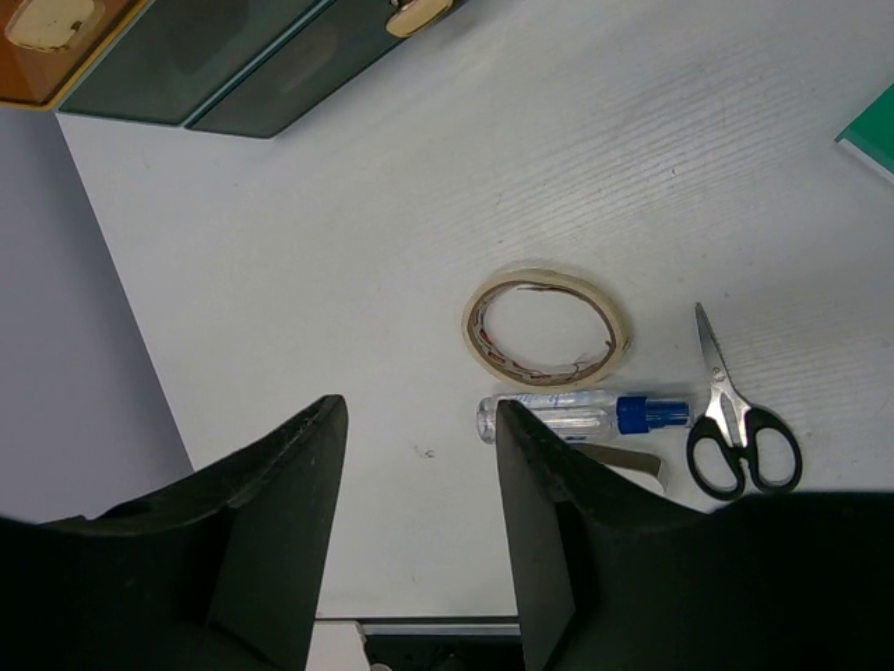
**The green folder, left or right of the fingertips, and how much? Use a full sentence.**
The side-to-side move that centers the gripper on the green folder is 20.1 cm to the right.

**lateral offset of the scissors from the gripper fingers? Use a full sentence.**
Relative to the jaws, the side-to-side position of the scissors is 17.6 cm to the right.

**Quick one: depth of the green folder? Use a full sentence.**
Along the camera's viewing axis, the green folder is 24.8 cm out.

